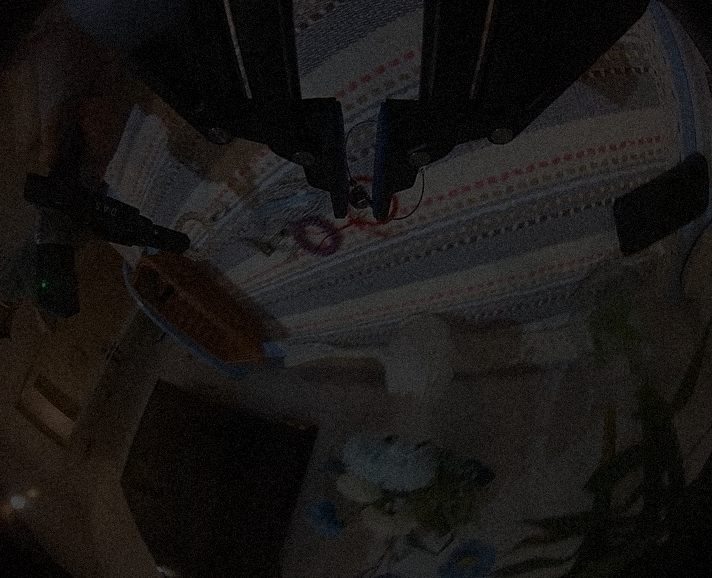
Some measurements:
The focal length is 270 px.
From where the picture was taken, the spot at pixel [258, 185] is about 10.6 in away.
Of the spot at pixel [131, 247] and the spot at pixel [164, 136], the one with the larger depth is the spot at pixel [131, 247].
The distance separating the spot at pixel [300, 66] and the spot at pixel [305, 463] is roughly 18.3 in.
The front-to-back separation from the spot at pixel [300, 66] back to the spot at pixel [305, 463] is 6.3 in.
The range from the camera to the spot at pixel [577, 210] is 7.5 in.
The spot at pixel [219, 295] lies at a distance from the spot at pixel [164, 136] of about 11.2 in.
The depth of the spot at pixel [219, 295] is 17.1 in.
